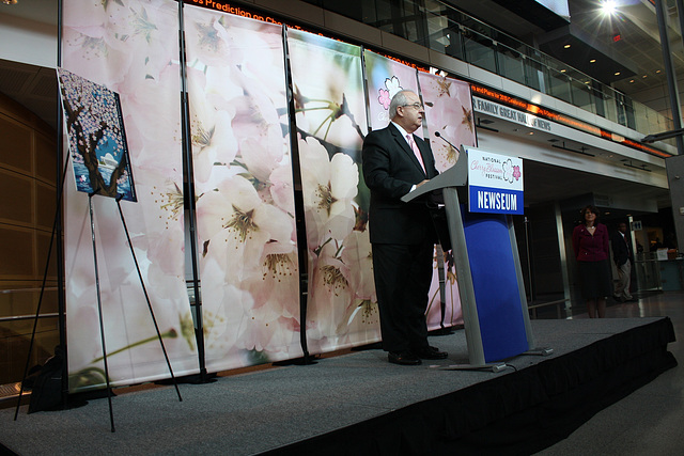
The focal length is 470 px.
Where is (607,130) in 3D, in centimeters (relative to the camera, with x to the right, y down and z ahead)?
(631, -231, 1123)

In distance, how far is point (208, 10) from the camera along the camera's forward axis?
9.66ft

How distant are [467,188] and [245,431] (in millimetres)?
1335

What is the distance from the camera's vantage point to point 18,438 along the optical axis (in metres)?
1.57

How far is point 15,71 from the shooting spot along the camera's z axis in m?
3.91

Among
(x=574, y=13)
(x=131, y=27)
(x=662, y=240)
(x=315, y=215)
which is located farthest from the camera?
(x=662, y=240)

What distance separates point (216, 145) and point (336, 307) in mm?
1305

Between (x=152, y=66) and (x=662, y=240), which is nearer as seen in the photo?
(x=152, y=66)

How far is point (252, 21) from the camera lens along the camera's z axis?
3.12 metres

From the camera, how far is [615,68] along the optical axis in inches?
553

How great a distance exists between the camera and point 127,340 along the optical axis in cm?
233

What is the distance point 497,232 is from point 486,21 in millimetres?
10122

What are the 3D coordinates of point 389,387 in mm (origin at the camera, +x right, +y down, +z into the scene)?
(190, 637, 1892)

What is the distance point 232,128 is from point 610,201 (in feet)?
53.2

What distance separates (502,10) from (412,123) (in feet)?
30.5

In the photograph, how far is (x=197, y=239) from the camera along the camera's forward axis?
266 cm

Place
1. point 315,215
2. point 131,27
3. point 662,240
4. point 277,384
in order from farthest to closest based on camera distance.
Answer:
point 662,240
point 315,215
point 131,27
point 277,384

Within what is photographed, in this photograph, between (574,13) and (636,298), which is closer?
(636,298)

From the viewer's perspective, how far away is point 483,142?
8.02 metres

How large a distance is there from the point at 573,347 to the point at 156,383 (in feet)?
7.31

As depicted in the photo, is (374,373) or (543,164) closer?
(374,373)

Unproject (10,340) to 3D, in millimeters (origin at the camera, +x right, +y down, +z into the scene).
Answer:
(-2504, 847, 3568)

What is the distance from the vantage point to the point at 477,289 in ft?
6.89
